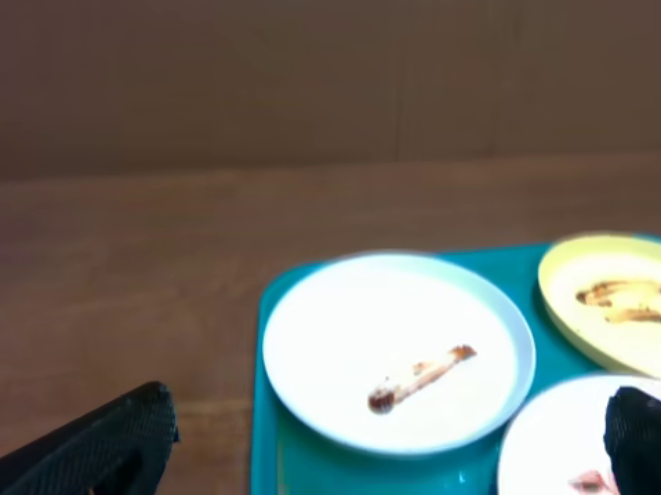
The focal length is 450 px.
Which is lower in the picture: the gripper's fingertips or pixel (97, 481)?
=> In the picture, pixel (97, 481) appears lower than the gripper's fingertips.
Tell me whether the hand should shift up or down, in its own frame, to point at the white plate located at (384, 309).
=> You'd move down.
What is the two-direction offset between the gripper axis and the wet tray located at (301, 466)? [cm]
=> Shift 4.9 centimetres to the left and 14.8 centimetres down.
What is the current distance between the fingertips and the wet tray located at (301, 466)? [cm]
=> 18.5 centimetres in a straight line.
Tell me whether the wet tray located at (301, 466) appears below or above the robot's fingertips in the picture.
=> The wet tray located at (301, 466) appears below the robot's fingertips in the picture.
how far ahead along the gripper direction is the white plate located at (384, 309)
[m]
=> About 0.229 metres, forward only.
